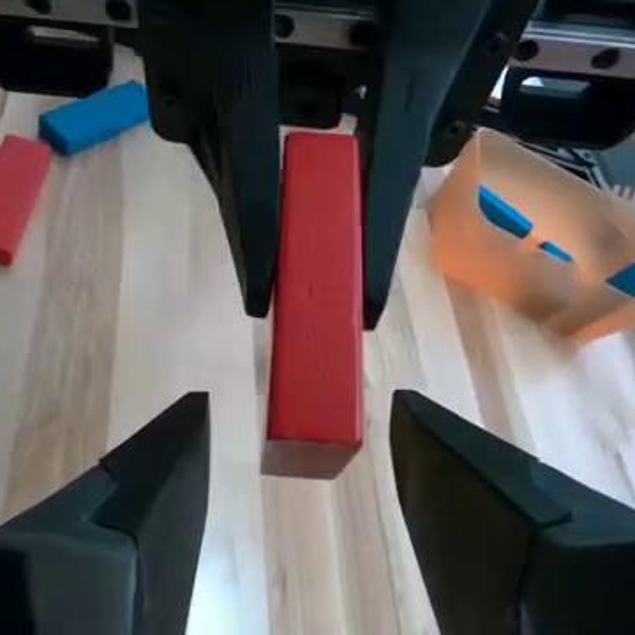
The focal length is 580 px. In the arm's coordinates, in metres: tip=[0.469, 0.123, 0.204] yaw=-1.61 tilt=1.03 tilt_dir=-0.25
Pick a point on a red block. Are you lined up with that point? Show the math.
Red block: pixel (313, 440)
Going straight down, the gripper lands at: (296, 419)
Gap right in the picture ≈ -0.006 m, after correcting for the viewing angle (in raw pixels, the point is right of the landing spot)
Gap up in the picture ≈ -0.013 m
Picture right, in the arm's axes = (cos(yaw), sin(yaw)) = (cos(-1.61), sin(-1.61)) = (-0.039, -0.999)
Picture up, in the arm's axes = (-sin(yaw), cos(yaw)) = (0.999, -0.039)
Move = gap right · picture right + gap up · picture up = -0.006 · (-0.039, -0.999) + (-0.013) · (0.999, -0.039) = (-0.013, 0.007) m
New position = tip + move = (0.469, 0.123) + (-0.013, 0.007) = (0.456, 0.130) m
Distance to move = √((-0.013)² + 0.007²) = 0.015 m
Lined up (within 0.02 m)? 0.015 < 0.02, so yes
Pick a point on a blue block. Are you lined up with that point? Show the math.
Blue block: pixel (97, 117)
Going straight down, the gripper lands at: (296, 419)
Gap right in the picture ≈ -0.060 m
Gap up in the picture ≈ 0.307 m
Picture right, in the arm's axes = (cos(yaw), sin(yaw)) = (cos(-1.61), sin(-1.61)) = (-0.039, -0.999)
Picture up, in the arm's axes = (-sin(yaw), cos(yaw)) = (0.999, -0.039)
Move = gap right · picture right + gap up · picture up = -0.060 · (-0.039, -0.999) + 0.307 · (0.999, -0.039) = (0.309, 0.048) m
New position = tip + move = (0.469, 0.123) + (0.309, 0.048) = (0.778, 0.171) m
Distance to move = √(0.309² + 0.048²) = 0.313 m
Lined up (within 0.02 m)? 0.313 ≥ 0.02, so no
